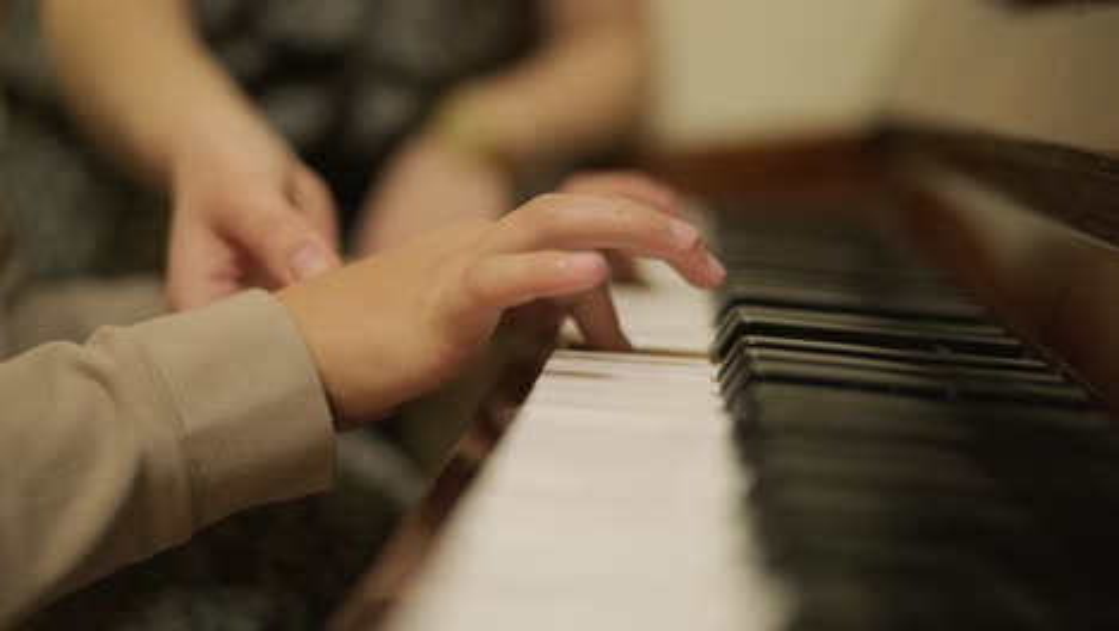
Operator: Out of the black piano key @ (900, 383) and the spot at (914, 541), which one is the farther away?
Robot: black piano key @ (900, 383)
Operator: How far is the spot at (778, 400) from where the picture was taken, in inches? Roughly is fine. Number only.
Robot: 19
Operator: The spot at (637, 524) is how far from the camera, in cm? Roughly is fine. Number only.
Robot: 42
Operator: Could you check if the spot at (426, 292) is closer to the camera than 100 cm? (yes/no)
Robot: Yes
